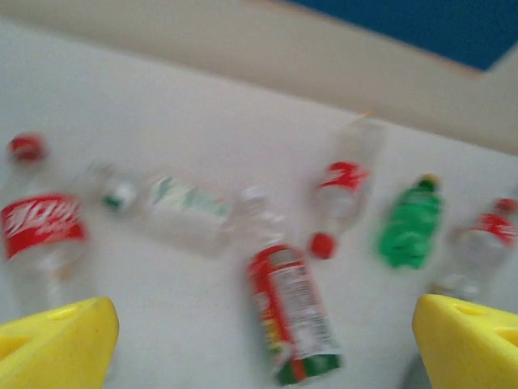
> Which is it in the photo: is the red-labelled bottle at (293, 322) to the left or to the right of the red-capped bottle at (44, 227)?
Right.
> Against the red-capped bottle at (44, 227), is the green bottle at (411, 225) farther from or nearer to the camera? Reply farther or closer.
Farther.
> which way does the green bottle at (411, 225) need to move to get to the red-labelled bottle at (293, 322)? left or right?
Left.
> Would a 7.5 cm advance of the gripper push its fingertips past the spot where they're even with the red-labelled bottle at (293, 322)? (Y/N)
N.
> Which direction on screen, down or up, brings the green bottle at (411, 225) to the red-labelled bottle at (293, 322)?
Down.
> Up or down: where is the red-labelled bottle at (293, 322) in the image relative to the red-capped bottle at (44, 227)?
Down.
